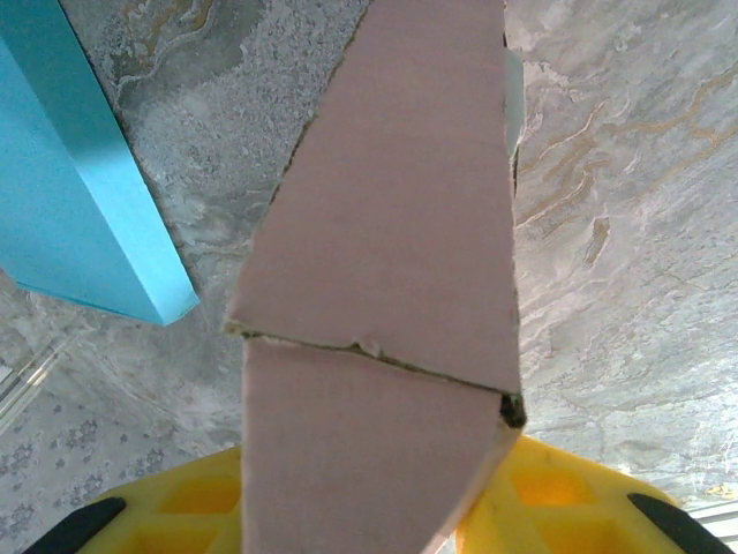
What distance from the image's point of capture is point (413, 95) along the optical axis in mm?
81

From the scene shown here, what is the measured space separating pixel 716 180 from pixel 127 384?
571 millimetres

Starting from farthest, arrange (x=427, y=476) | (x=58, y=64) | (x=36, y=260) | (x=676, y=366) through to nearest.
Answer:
(x=36, y=260), (x=676, y=366), (x=58, y=64), (x=427, y=476)

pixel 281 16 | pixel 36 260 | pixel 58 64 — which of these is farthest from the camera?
pixel 36 260

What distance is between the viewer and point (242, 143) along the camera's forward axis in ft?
0.66

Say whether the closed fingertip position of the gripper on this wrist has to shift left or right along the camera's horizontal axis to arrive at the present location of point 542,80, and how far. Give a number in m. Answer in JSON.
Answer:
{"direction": "right", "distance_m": 0.054}

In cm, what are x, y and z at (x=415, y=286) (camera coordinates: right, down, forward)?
(0.6, 0.1, 6.3)

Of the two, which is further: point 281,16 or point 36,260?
point 36,260

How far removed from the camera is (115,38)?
7.16 inches

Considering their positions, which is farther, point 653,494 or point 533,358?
point 533,358

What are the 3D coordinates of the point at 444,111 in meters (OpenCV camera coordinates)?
(0.013, -0.029, 0.079)

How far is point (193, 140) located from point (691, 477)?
0.36m

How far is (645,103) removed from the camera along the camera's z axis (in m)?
0.14

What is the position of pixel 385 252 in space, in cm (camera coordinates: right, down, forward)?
(0.2, -0.4, 6.5)

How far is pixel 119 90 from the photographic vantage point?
7.92 inches

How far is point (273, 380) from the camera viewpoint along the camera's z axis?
0.189 feet

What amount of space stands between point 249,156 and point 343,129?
0.14 metres

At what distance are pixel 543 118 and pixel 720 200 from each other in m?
0.07

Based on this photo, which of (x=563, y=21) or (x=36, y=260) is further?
(x=36, y=260)

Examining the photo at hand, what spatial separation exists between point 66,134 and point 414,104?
0.18m

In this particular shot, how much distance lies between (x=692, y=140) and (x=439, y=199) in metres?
0.12

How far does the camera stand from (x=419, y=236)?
6.7 cm

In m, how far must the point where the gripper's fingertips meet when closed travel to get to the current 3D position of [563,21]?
0.13

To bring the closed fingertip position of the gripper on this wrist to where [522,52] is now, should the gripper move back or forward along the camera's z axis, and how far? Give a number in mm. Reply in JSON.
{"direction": "forward", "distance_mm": 46}

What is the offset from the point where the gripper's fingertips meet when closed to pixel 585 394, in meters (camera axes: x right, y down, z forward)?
(0.122, 0.032, 0.164)

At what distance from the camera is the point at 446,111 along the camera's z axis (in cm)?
7.9

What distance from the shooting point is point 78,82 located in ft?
0.63
